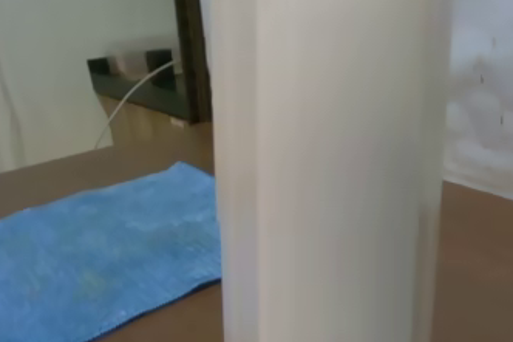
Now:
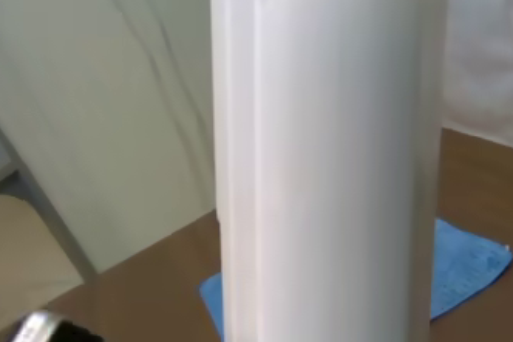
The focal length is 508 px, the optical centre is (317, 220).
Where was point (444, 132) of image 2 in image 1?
hidden
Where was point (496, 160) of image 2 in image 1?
hidden
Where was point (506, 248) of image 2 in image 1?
hidden
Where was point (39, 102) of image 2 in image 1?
out of view
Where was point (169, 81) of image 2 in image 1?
out of view
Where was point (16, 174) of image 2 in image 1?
out of view
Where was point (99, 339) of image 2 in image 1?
moved
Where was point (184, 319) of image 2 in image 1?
out of view
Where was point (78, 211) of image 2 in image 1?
out of view
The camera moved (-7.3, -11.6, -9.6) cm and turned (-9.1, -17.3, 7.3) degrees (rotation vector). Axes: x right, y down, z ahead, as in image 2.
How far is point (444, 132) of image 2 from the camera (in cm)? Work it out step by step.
Match in image 1: hidden, so can't triangulate
Depth by eye ≈ 86.5 cm
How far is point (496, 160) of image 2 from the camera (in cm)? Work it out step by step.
Match in image 1: hidden, so can't triangulate
Depth by eye ≈ 74.1 cm
